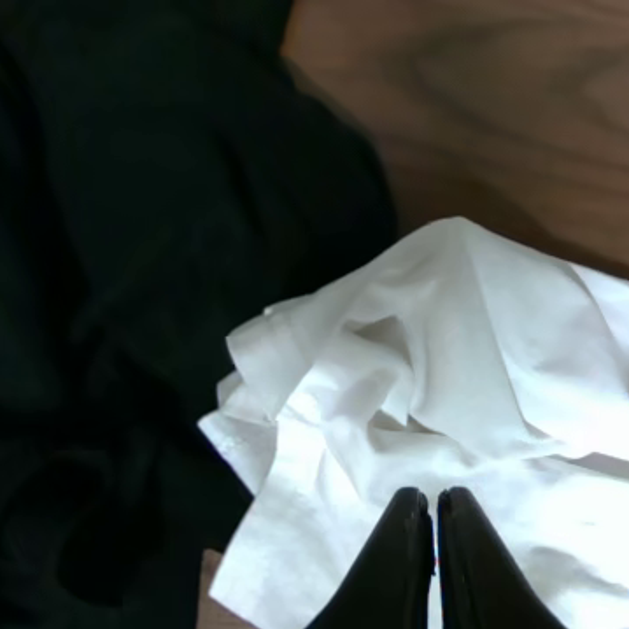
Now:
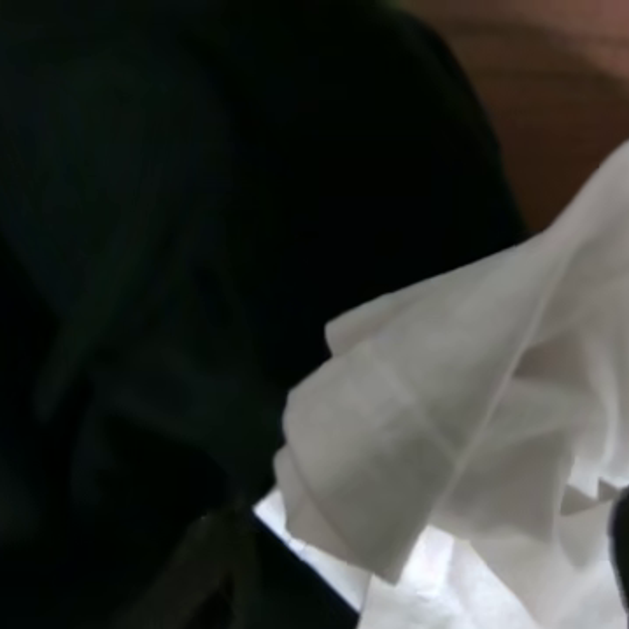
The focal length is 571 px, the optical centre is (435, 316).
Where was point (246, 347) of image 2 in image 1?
[212, 321]
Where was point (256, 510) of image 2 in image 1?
[199, 423]
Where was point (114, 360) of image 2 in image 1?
[126, 316]
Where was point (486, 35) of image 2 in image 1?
[404, 149]
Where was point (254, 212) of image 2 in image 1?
[233, 237]
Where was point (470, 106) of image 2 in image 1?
[383, 192]
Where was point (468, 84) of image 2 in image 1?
[386, 178]
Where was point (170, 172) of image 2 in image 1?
[184, 205]
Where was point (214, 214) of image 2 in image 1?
[207, 235]
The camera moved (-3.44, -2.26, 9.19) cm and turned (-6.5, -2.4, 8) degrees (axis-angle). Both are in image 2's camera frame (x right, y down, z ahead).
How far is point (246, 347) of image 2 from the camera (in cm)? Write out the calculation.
In image 1: (212, 321)
Lens distortion: small
Corrected for the turn = (212, 321) rotated by (6.5, 2.4, -8) degrees = (237, 286)
Parallax in y = 286 - 347 = -61 px
Pixels from centre = 286 - 316 = -30 px
Depth = (focal length * move down - pixels from centre * move ahead) / parallax = (571 * (-2.26) - (-30) * 9.19) / (-61) = (-1290.46 - (-275.7)) / (-61) = -1014.76 / (-61) = 16.6 cm
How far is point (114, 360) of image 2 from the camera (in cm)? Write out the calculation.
In image 1: (126, 316)
Lens distortion: small
Corrected for the turn = (126, 316) rotated by (6.5, 2.4, -8) degrees = (154, 293)
Parallax in y = 293 - 360 = -67 px
Pixels from centre = 293 - 316 = -23 px
Depth = (focal length * move down - pixels from centre * move ahead) / parallax = (571 * (-2.26) - (-23) * 9.19) / (-67) = (-1290.46 - (-211.37)) / (-67) = -1079.09 / (-67) = 16.1 cm
